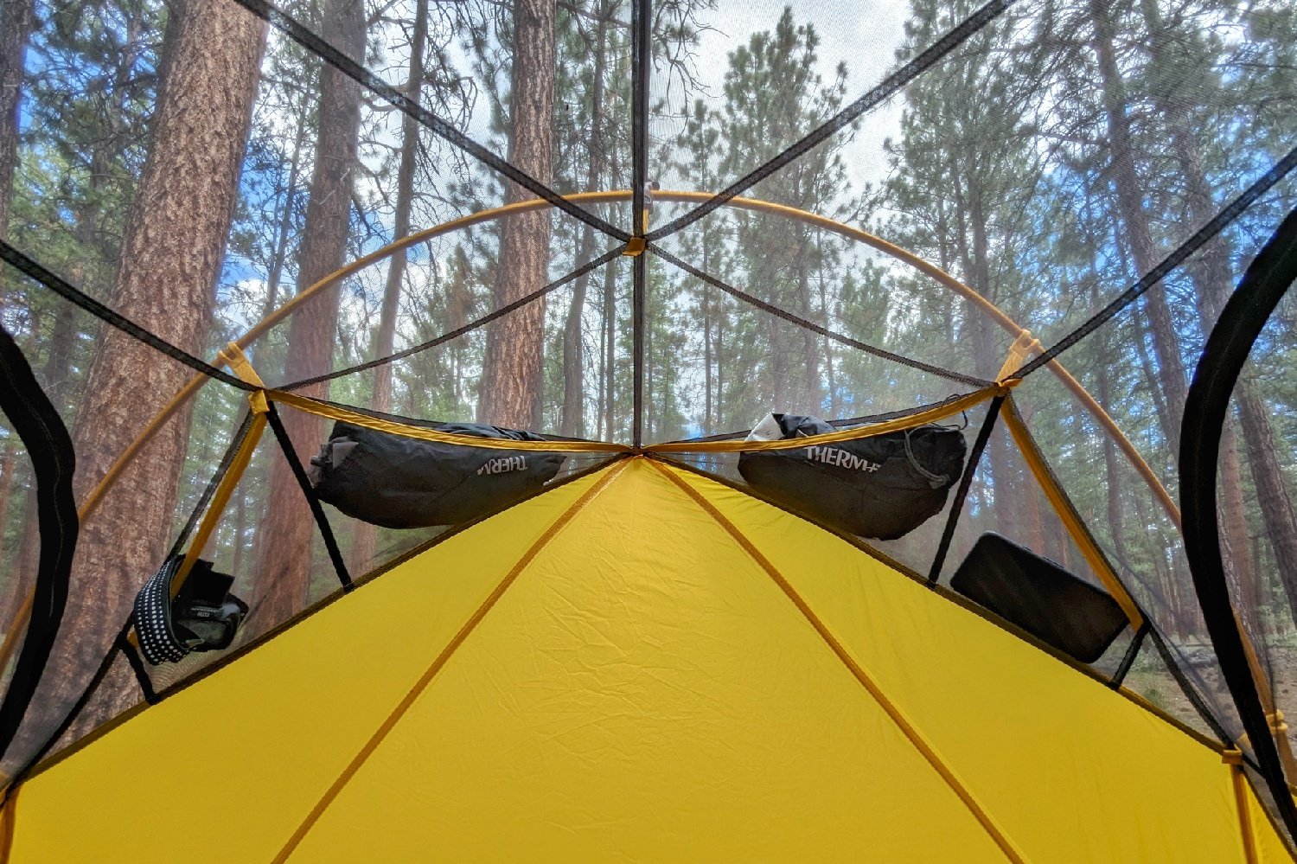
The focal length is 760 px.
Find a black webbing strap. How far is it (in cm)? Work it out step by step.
Pixel: (814, 326)
Opposite edges: (641, 256), (988, 386)
Apparent size = √((988 − 641)² + (386 − 256)²) = 371 px
True size ≈ 37.7 cm
Distance from the camera = focal length × true size / apparent size = 760 × 37.7 / 371 = 77.2 cm
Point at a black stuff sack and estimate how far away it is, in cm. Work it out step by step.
Pixel: (427, 474)
Opposite edges: (310, 476), (562, 466)
Apparent size = √((562 − 310)² + (476 − 466)²) = 252 px
True size ≈ 25.7 cm
Distance from the camera = focal length × true size / apparent size = 760 × 25.7 / 252 = 77.5 cm
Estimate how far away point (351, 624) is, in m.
0.789
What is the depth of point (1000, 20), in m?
0.521
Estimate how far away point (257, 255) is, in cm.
71.7
